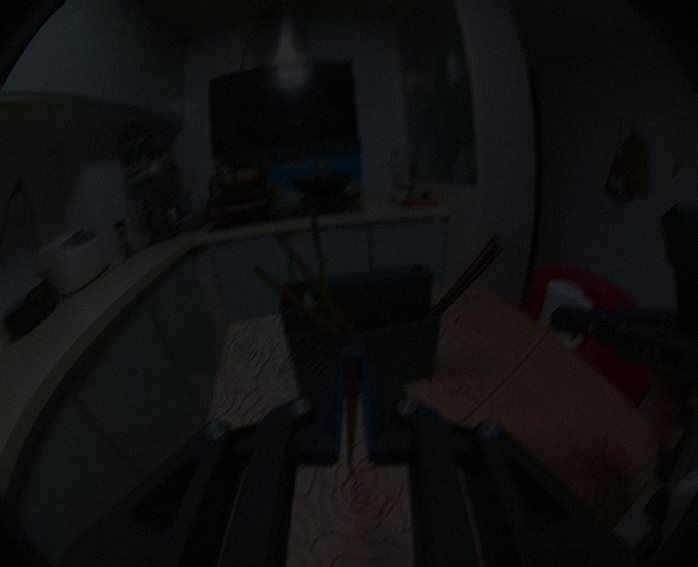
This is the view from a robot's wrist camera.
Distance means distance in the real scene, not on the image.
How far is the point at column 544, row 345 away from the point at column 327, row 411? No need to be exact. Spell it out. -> Twenty-one inches.
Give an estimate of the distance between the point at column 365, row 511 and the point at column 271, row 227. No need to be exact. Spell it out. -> Forty-two inches.
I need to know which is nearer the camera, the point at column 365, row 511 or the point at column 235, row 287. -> The point at column 365, row 511.
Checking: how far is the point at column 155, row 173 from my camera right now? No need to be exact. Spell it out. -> Forty inches.
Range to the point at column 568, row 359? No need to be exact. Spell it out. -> Fifteen inches.
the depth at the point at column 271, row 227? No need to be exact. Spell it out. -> Forty-three inches.
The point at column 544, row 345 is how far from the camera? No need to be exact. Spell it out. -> Sixteen inches.
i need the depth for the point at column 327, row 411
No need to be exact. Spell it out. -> Three inches.
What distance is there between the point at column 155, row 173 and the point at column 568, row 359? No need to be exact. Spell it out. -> Sixty-seven inches.
